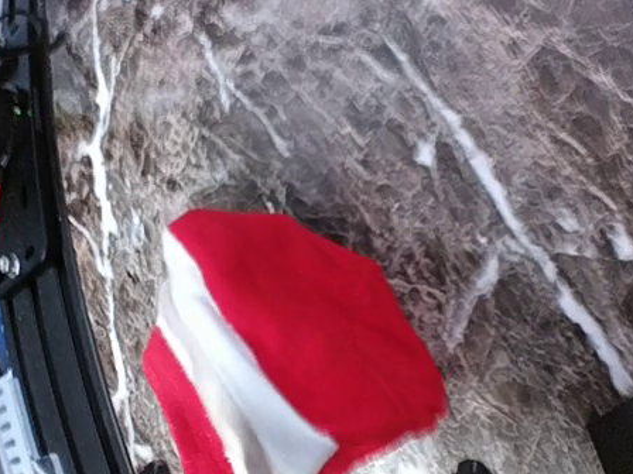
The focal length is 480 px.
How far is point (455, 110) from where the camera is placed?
156 mm

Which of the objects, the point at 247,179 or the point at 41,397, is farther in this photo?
the point at 41,397

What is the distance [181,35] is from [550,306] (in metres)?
0.20

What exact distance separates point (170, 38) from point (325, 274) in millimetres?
156

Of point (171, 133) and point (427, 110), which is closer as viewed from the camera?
point (427, 110)

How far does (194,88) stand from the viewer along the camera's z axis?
8.10 inches

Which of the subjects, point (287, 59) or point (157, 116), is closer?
point (287, 59)

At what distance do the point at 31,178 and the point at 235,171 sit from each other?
135 mm

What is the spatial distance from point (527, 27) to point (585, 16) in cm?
2.2

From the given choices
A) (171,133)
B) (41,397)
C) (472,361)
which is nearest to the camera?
(472,361)

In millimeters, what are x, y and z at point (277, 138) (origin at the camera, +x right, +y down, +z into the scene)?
(-15, -38, 184)

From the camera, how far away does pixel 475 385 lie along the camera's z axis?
0.465ft

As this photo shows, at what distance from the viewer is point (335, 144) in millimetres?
173

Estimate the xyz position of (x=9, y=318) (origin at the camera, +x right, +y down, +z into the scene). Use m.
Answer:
(-0.186, 0.046, 0.250)

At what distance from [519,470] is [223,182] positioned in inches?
5.96

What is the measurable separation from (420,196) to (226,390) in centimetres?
9.0

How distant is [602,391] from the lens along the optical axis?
0.408 feet

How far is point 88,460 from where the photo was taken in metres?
0.21

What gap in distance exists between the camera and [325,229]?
170mm

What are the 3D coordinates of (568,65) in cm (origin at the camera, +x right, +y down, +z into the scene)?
(8.4, -5.8, 14.0)

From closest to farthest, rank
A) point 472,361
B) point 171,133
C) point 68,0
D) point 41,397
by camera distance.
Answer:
point 472,361 < point 171,133 < point 41,397 < point 68,0

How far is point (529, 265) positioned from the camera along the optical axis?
0.459 feet

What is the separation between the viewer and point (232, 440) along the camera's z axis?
104mm
